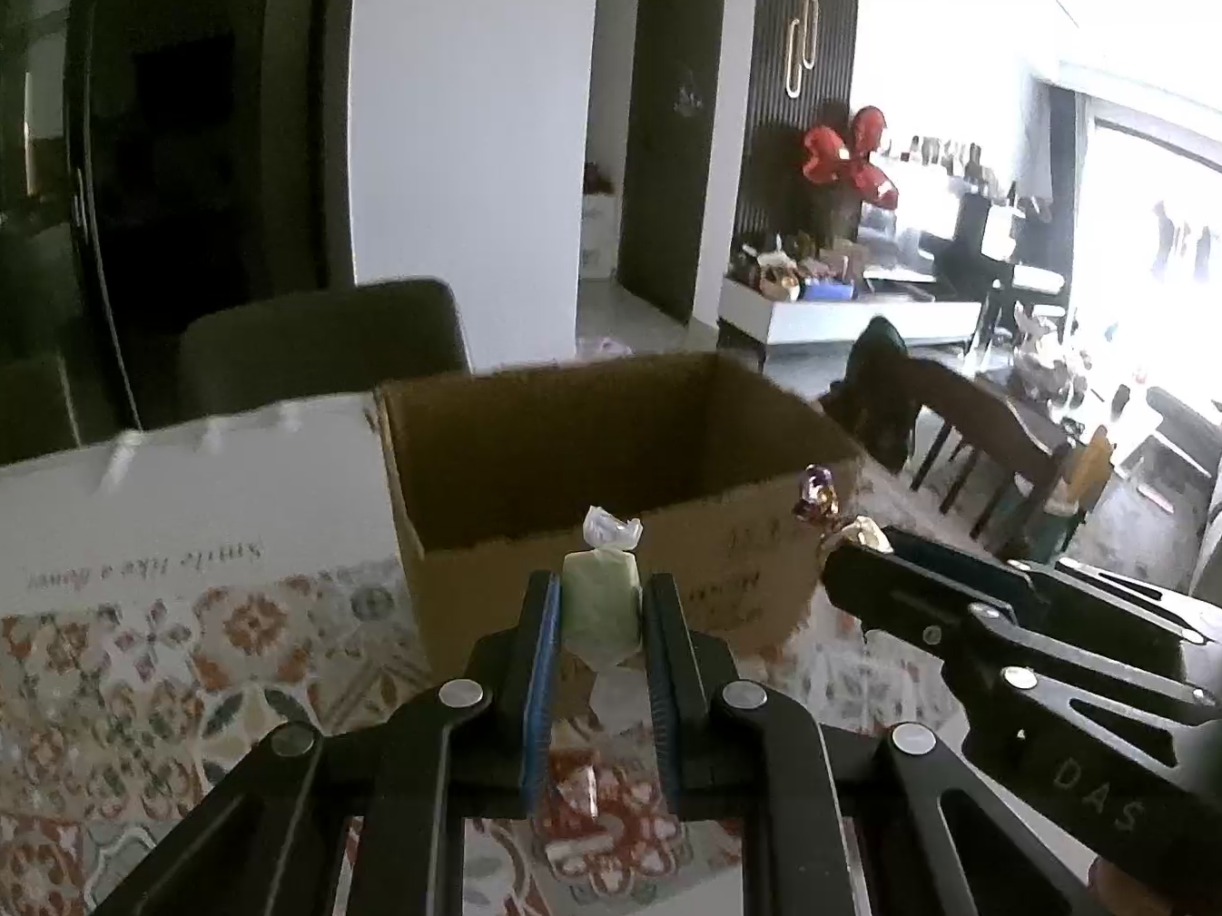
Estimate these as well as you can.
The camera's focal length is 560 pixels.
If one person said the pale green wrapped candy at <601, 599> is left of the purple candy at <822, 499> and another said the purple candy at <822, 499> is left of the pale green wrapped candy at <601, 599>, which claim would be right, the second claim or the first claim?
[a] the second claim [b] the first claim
b
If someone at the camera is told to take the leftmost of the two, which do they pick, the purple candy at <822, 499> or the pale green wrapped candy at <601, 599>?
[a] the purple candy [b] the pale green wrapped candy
b
